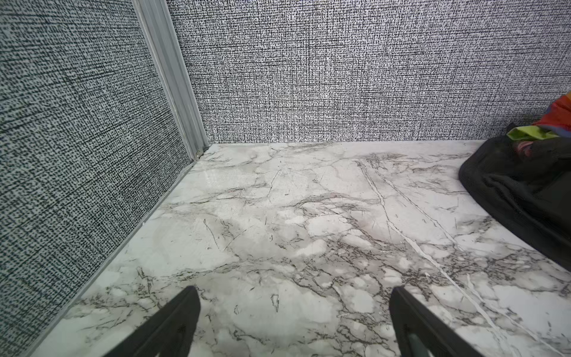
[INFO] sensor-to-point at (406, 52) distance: 16.2 inches.
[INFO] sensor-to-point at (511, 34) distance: 15.0 inches.
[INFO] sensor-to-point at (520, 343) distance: 6.4 inches.
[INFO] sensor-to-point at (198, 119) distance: 19.6 inches.
